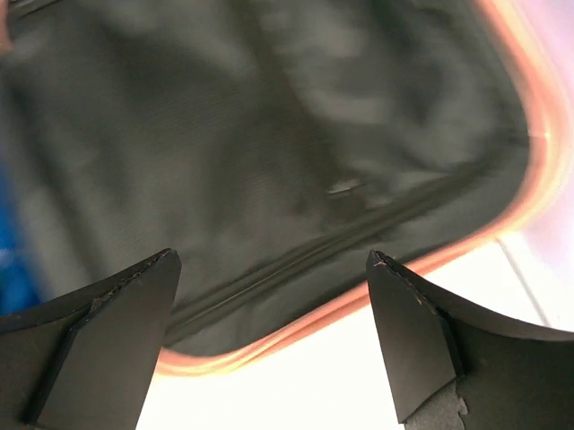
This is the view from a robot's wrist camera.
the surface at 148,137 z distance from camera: 29.8 cm
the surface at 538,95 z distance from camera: 27.6 cm
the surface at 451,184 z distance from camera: 28.3 cm
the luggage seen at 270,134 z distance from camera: 30.1 cm
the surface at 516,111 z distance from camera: 28.3 cm
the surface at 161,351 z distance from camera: 27.9 cm
